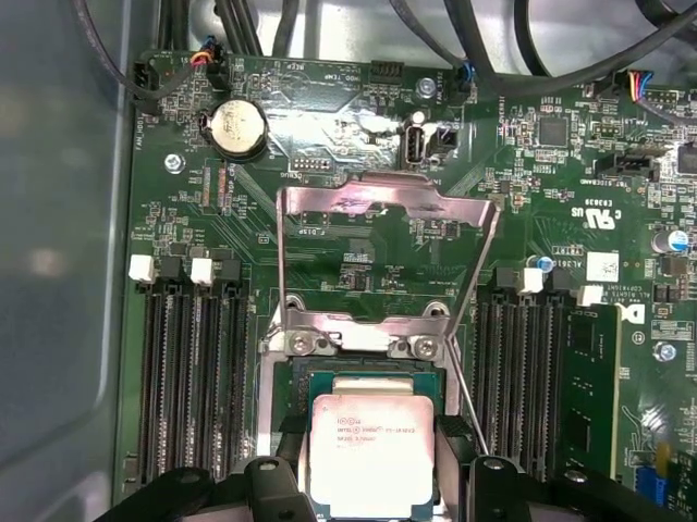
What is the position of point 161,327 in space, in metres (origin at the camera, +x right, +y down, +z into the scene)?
(-0.070, 0.023, 0.161)

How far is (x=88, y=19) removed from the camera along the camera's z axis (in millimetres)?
126

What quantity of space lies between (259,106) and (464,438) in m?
0.136

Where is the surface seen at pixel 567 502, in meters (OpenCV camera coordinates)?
(0.051, 0.055, 0.099)

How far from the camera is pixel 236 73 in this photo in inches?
6.57

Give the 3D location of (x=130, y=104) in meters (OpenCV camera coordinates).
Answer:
(-0.083, -0.061, 0.162)

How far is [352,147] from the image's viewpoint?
16.9 cm

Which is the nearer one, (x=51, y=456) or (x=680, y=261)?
(x=51, y=456)

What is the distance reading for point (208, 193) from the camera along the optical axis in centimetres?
16.5

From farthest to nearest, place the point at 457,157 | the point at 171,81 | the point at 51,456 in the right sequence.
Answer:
the point at 457,157, the point at 171,81, the point at 51,456

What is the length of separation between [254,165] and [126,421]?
0.108 metres

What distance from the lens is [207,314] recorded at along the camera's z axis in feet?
0.530

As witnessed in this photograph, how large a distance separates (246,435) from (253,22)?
0.169 metres

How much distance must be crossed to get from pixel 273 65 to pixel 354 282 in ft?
0.297

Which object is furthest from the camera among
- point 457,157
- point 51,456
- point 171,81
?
point 457,157

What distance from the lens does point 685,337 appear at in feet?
0.569

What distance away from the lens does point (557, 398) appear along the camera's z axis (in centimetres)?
16.5

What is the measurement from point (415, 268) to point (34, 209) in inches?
4.91

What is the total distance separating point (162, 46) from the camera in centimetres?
17.7

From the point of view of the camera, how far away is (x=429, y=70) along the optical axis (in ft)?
0.562

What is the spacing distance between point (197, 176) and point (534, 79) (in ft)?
0.448

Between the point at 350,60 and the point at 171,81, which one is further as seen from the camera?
the point at 350,60
